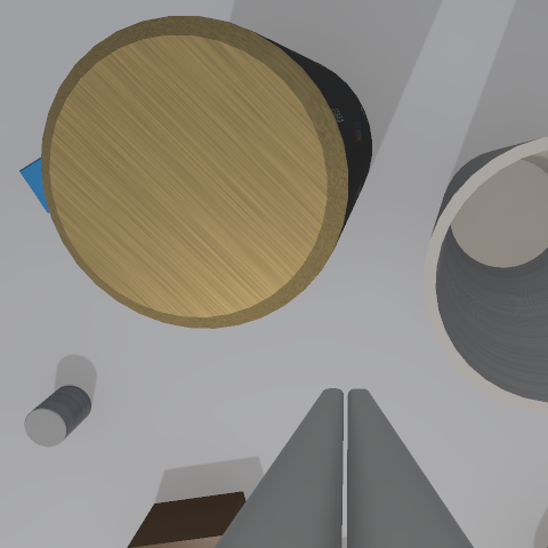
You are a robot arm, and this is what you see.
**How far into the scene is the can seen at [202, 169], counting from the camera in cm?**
~13.2 cm.

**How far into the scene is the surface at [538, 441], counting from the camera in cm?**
~27.7 cm.

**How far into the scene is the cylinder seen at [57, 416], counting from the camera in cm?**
~26.1 cm.

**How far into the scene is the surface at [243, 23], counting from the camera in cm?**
~24.0 cm.

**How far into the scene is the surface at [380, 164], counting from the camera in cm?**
~25.1 cm.

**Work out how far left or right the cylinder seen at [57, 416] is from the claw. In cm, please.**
11.8 cm to the left.

